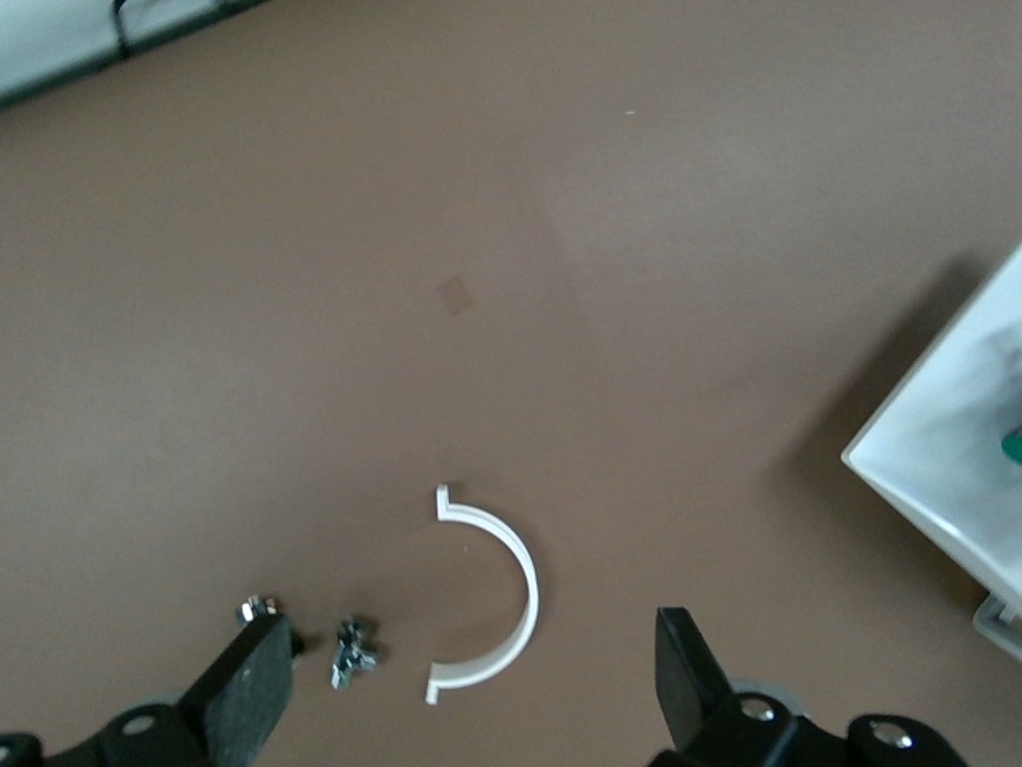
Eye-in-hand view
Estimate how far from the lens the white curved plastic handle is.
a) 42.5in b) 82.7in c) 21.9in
c)
